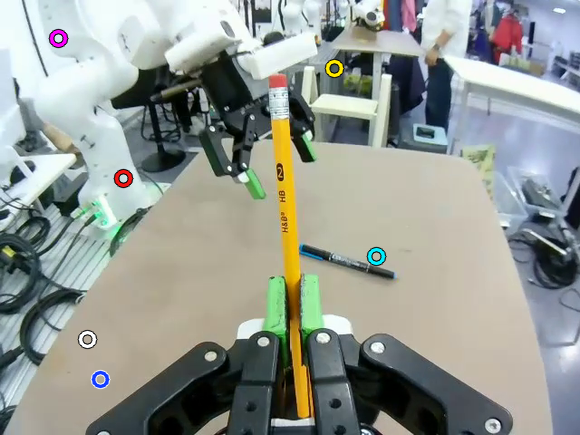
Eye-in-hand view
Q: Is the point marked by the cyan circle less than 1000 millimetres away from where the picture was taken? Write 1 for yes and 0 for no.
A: 1
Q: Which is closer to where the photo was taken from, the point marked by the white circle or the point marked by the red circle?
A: the point marked by the white circle
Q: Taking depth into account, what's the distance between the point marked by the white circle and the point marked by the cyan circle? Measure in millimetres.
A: ~391 millimetres
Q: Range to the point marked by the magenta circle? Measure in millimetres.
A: ~448 millimetres
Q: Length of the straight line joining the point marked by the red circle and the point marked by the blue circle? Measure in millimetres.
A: ~513 millimetres
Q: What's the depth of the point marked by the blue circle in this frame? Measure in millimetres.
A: ~295 millimetres
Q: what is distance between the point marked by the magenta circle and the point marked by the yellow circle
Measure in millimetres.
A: ~2203 millimetres
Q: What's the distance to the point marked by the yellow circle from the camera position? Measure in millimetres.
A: ~2325 millimetres
